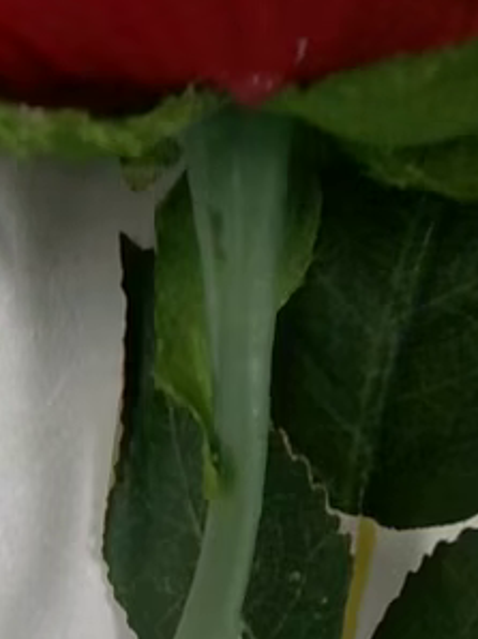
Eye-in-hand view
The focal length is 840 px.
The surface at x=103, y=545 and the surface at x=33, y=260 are 3.2 centimetres apart.
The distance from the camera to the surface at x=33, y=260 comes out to 8.9 centimetres.
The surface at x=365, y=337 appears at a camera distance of 8.0 centimetres.
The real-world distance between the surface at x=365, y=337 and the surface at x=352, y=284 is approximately 0.5 centimetres.
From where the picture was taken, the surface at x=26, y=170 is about 8.9 centimetres away.
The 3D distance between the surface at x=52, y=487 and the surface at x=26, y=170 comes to 3.4 centimetres.
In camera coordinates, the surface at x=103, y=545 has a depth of 9.2 centimetres.
